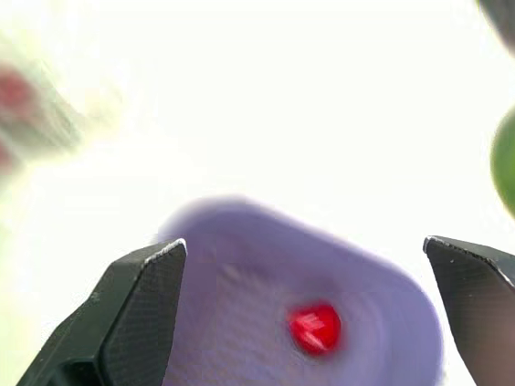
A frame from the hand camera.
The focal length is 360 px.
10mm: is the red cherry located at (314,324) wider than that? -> Yep
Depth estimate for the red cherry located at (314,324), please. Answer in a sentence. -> Looking through the camera, the red cherry located at (314,324) is about 210mm away.
